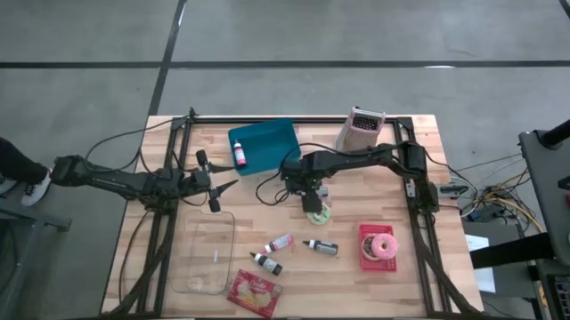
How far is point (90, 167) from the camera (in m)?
0.77
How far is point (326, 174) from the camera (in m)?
0.80
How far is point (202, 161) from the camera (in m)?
0.83
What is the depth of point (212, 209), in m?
0.81
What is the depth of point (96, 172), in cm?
77.4
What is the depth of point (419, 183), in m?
0.80
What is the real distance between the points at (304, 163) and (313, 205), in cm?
16.5
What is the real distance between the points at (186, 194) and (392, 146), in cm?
57.7
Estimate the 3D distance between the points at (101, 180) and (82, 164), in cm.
6.5
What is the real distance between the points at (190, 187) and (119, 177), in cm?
19.3
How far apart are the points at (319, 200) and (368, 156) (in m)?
0.27
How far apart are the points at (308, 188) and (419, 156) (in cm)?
35.3
